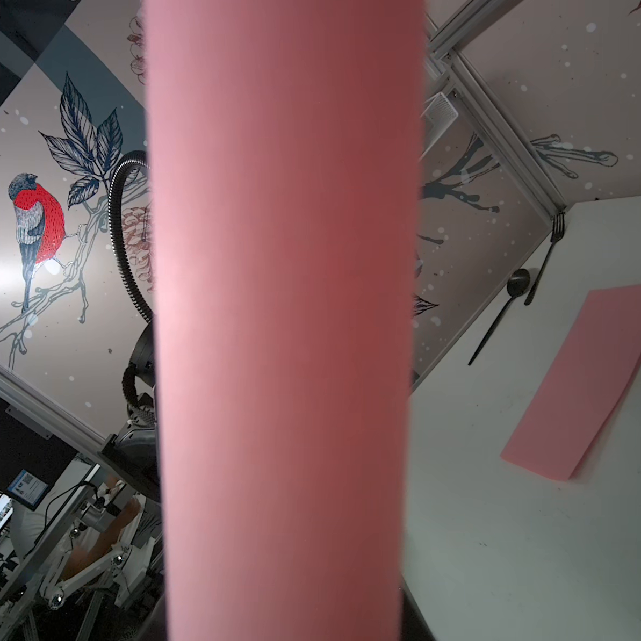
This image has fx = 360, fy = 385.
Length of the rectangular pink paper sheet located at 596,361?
Approximately 30.1 cm.

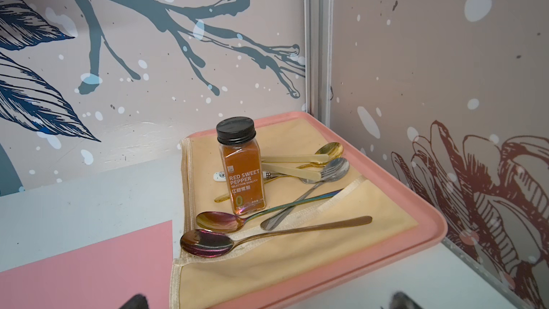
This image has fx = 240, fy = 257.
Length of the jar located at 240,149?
Approximately 10.9 cm.

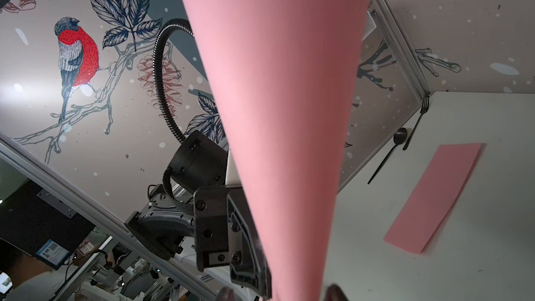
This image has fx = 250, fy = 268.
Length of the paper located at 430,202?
Approximately 30.1 cm.

